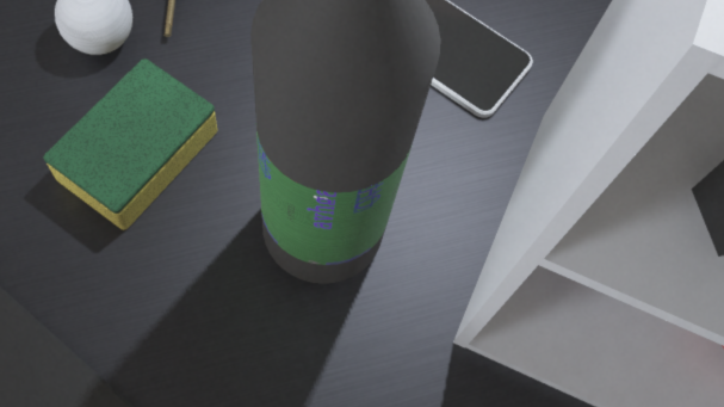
<question>Under 700 millimetres from the camera, the bottle at (x=339, y=94)? Answer yes or no.</question>
<answer>yes</answer>
<question>how far between the bottle at (x=339, y=94) and the sponge at (x=132, y=143)</question>
<answer>about 259 millimetres</answer>
<question>Would you say the sponge at (x=132, y=143) lies more than 360 millimetres from where the camera is? Answer yes or no.</question>
<answer>yes</answer>
